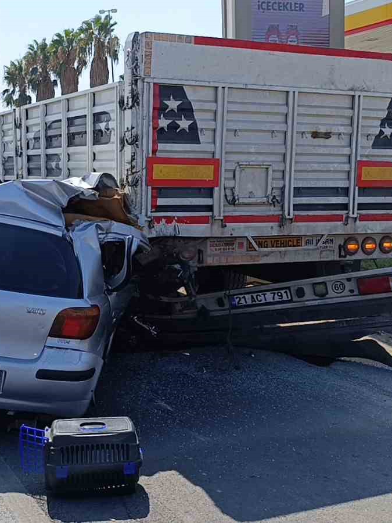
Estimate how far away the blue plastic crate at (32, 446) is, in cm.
442.2
